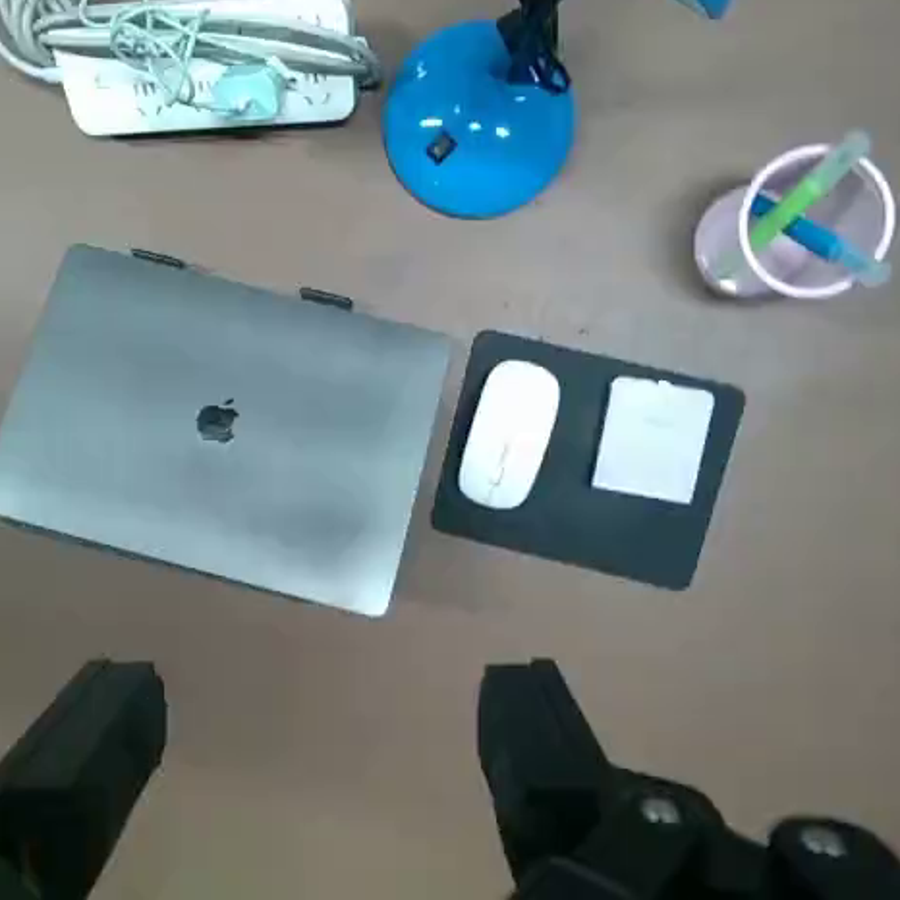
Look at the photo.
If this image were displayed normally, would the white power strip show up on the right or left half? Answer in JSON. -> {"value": "left"}
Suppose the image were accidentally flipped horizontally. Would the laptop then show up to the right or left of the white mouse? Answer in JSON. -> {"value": "right"}
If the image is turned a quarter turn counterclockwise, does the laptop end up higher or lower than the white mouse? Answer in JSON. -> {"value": "lower"}
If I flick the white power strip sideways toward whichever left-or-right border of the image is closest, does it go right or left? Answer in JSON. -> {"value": "left"}
